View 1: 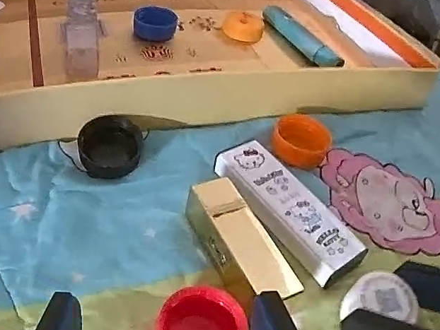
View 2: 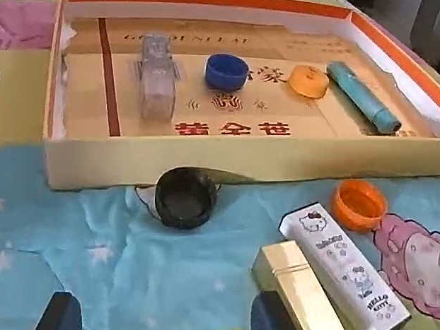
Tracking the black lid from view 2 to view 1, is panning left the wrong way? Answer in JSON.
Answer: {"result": "no"}
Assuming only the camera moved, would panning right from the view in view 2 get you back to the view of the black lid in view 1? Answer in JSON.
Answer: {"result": "yes"}
